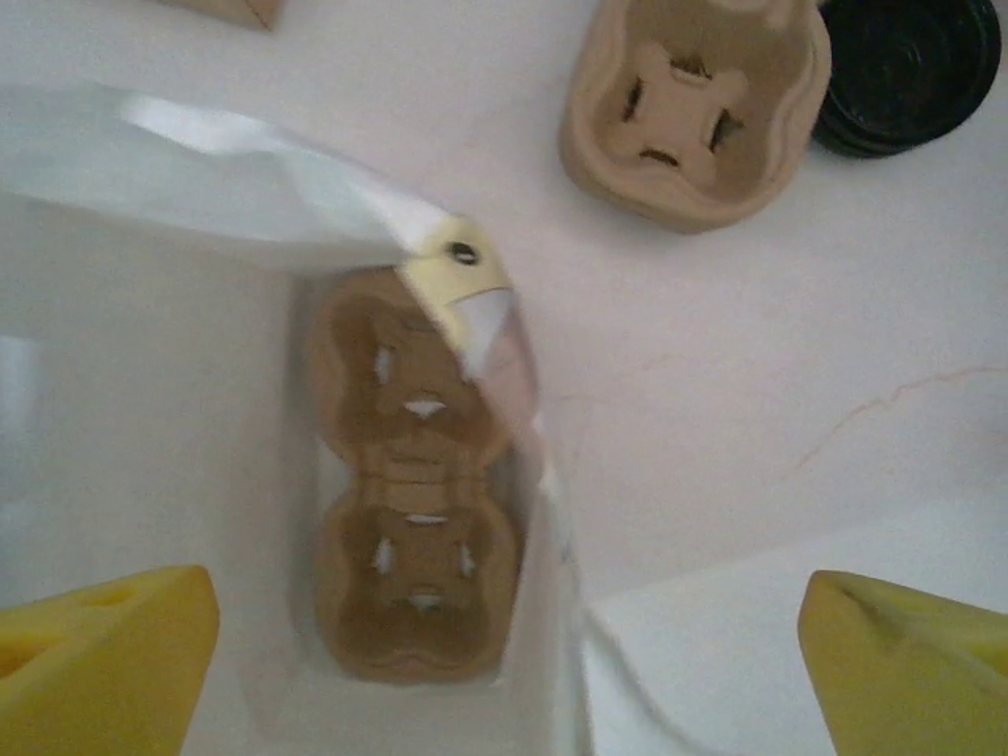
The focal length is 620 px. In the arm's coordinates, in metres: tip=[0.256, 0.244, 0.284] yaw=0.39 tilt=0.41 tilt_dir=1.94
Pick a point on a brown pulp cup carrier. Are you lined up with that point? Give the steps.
Brown pulp cup carrier: at (695, 101)
Where the gripper would land: (503, 409)
Gap right in the image ≈ 0.095 m
Gap up in the image ≈ 0.159 m
Image right, in the arm's axes = (cos(yaw), sin(yaw)) = (cos(0.39), sin(0.39)) = (0.925, 0.380)
Image up, in the arm's axes = (-sin(yaw), cos(yaw)) = (-0.380, 0.925)
Move = gap right * image right + gap up * image up = 0.095 * (0.925, 0.380) + 0.159 * (-0.380, 0.925) = (0.027, 0.183) m
Goal = tip + move = (0.256, 0.244) + (0.027, 0.183) = (0.283, 0.427) m
Length of the move = sqrt(0.027^2 + 0.183^2) = 0.185 m
Lined up (within 0.02 m)? 0.185 >= 0.02, so no
